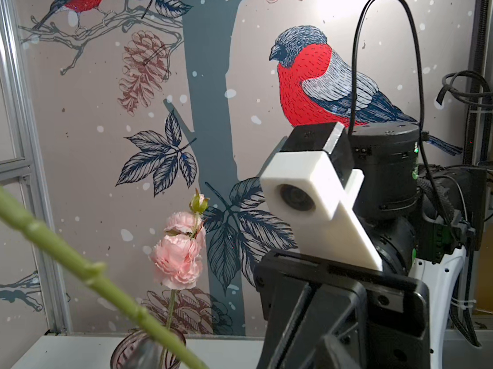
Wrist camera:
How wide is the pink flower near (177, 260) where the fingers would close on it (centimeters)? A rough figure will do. 7 cm
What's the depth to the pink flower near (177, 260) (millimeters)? 405 mm
